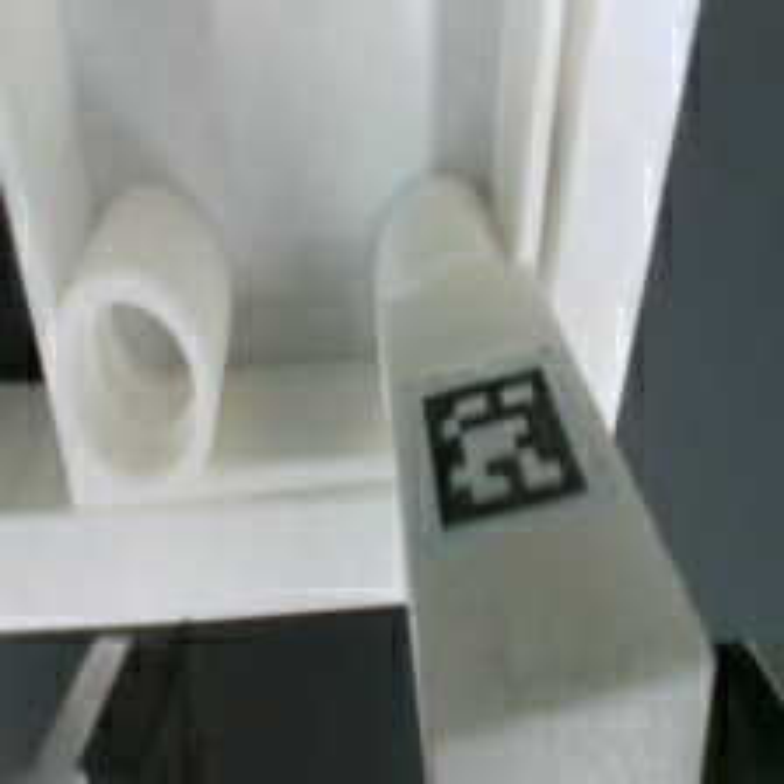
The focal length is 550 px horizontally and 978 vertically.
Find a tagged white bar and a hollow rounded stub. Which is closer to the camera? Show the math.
Tagged white bar: at (509, 456), depth ≈ 8.1 cm
Hollow rounded stub: at (141, 351), depth ≈ 13.5 cm
Comparison: 8.1 < 13.5
Answer: tagged white bar
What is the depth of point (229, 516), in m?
0.127
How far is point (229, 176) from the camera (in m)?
0.130
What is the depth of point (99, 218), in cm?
12.8
